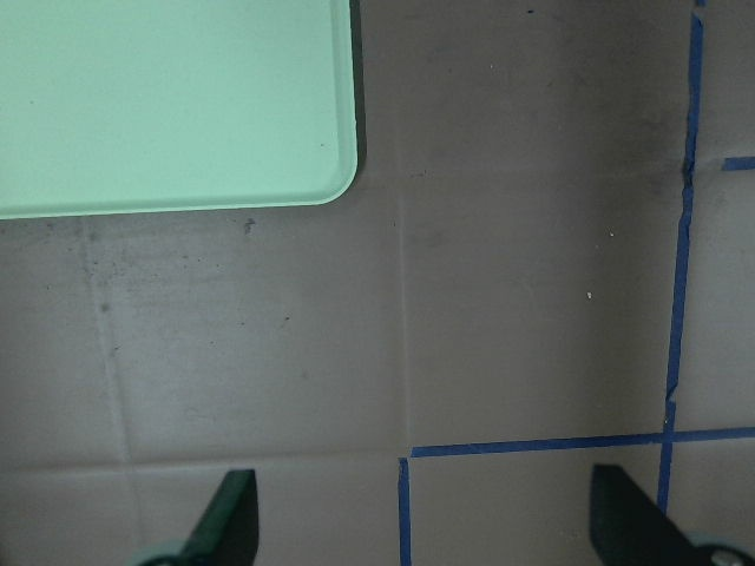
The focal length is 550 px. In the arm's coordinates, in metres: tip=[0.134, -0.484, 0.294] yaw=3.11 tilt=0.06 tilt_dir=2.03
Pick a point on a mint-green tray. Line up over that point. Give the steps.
Mint-green tray: at (143, 105)
Spot straight below the gripper: (387, 299)
Gap right in the image: about -0.180 m
Gap up in the image: about 0.155 m
Image right, in the arm's axes = (cos(yaw), sin(yaw)) = (cos(3.11), sin(3.11)) = (-1.000, 0.032)
Image up, in the arm's axes = (-sin(yaw), cos(yaw)) = (-0.032, -1.000)
Move = gap right * image right + gap up * image up = -0.180 * (-1.000, 0.032) + 0.155 * (-0.032, -1.000) = (0.175, -0.161) m
New position = tip + move = (0.134, -0.484) + (0.175, -0.161) = (0.309, -0.645) m
Length of the move = sqrt(0.175^2 + (-0.161)^2) = 0.238 m
Lined up already (within 0.02 m)? 0.238 >= 0.02, so no
